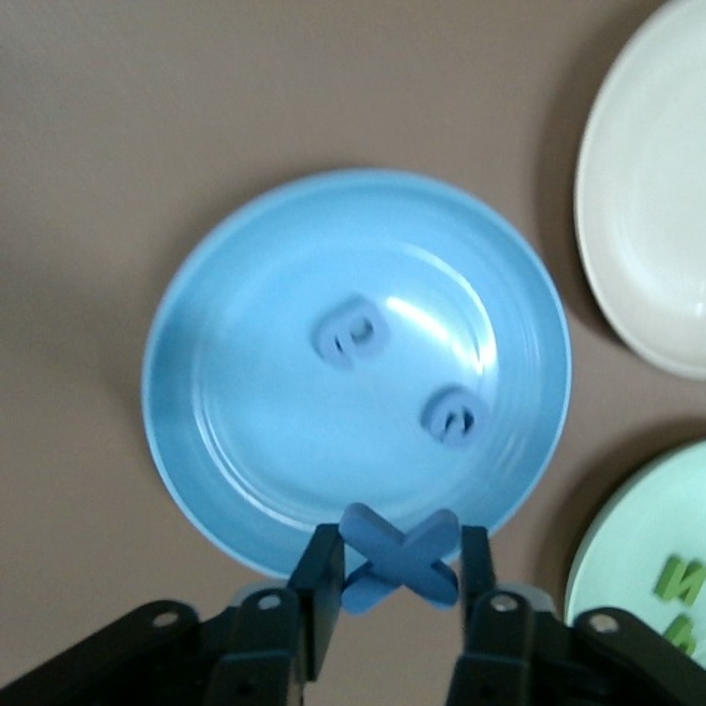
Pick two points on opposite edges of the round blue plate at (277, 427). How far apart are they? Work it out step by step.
Real size ≈ 19.0 cm
Edges: (143, 408), (564, 318)
Size in the image = √((564 - 143)² + (408 - 318)²) = 431 px
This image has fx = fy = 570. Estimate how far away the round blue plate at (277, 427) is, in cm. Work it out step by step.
Depth = focal length · real size / size in the image = 570 · 19.0 / 431 = 25.1 cm
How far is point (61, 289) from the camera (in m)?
0.234
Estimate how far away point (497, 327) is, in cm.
28.8
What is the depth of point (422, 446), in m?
0.294
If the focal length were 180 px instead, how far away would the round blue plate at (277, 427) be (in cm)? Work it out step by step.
Depth = focal length · real size / size in the image = 180 · 19.0 / 431 = 7.9 cm
